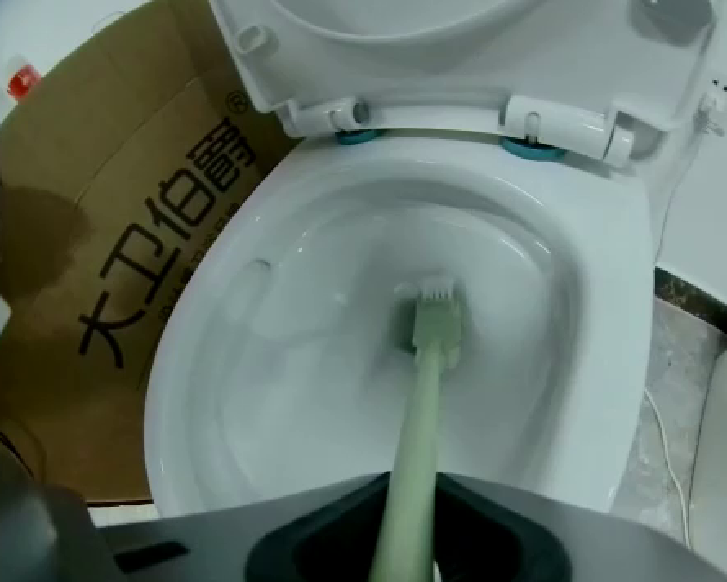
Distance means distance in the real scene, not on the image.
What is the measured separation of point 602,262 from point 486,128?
12.9cm

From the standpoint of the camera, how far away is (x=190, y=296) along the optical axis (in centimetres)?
22.1

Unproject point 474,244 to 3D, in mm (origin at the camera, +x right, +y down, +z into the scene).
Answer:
(105, -49, 227)

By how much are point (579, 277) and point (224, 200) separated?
1.311ft

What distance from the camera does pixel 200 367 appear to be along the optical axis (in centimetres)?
21.2

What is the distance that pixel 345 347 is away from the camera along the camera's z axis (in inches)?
12.02

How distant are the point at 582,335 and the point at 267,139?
0.435 m

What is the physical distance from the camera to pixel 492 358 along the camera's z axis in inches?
8.34

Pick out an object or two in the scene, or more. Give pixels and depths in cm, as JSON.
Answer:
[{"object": "pale green plastic toilet brush", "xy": [420, 414], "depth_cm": 10.5}]

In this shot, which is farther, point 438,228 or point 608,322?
point 438,228

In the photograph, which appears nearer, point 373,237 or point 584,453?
point 584,453

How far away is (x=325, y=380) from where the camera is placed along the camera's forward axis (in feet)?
0.928

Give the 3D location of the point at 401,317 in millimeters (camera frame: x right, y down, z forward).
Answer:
(51, 36, 337)

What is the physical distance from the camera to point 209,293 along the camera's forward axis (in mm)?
225

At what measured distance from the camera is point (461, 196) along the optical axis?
202mm

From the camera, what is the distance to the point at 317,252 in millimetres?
291

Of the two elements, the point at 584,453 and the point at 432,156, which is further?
the point at 432,156

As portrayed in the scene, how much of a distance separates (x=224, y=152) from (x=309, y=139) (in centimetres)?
12.4
